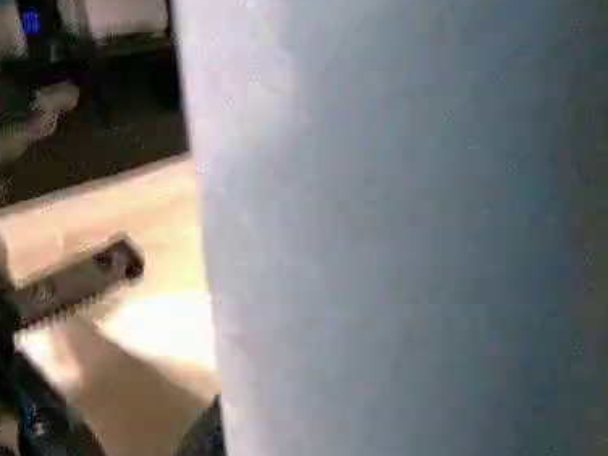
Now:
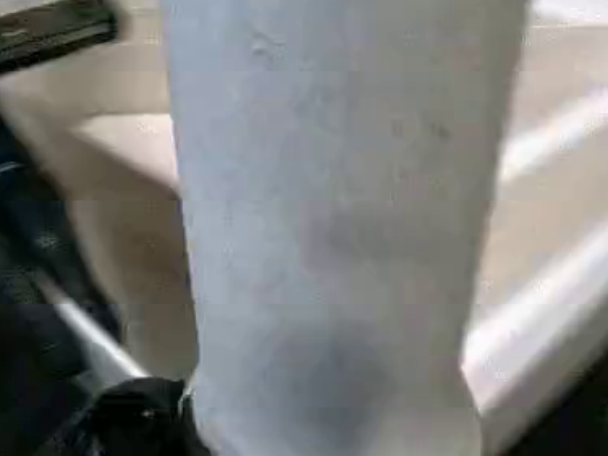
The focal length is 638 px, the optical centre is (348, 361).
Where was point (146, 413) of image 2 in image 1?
on the gripper
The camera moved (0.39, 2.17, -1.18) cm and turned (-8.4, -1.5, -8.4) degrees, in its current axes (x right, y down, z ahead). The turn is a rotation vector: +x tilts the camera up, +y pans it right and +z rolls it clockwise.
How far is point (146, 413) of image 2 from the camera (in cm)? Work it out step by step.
In image 1: it moves with the camera, so can't triangulate
Depth by eye ≈ 7.0 cm
